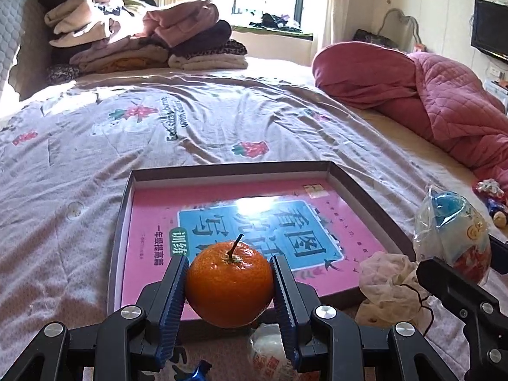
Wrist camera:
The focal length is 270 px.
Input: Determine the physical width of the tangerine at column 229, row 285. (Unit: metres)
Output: 0.037 metres
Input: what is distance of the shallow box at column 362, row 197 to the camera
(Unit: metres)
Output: 0.333 metres
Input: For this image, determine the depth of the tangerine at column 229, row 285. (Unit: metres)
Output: 0.098 metres
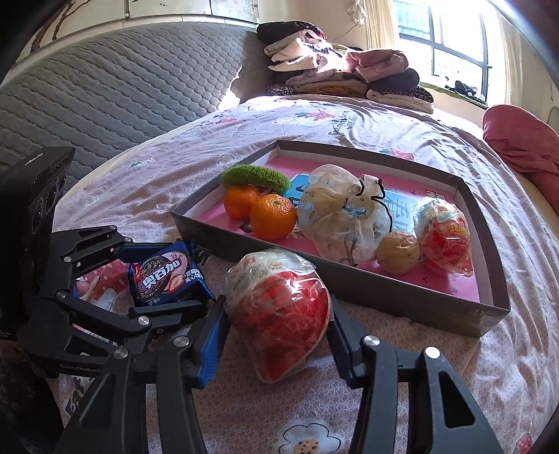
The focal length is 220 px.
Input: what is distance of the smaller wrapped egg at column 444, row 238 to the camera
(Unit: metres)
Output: 0.118 metres
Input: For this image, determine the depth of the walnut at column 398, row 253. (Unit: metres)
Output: 0.134 metres
